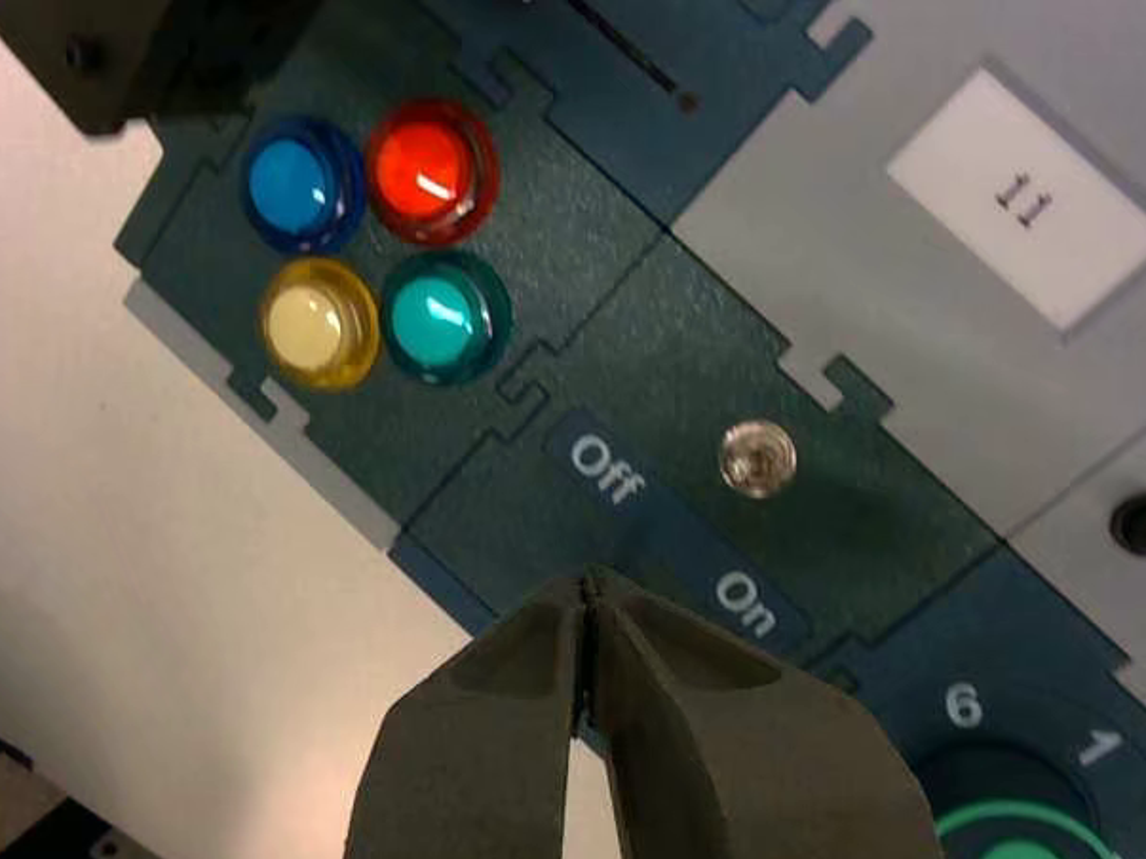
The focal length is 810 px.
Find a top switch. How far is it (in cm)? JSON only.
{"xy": [757, 458], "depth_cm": 18.0}
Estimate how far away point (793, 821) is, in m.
0.070
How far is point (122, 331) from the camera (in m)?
0.315
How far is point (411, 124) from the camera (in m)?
0.176
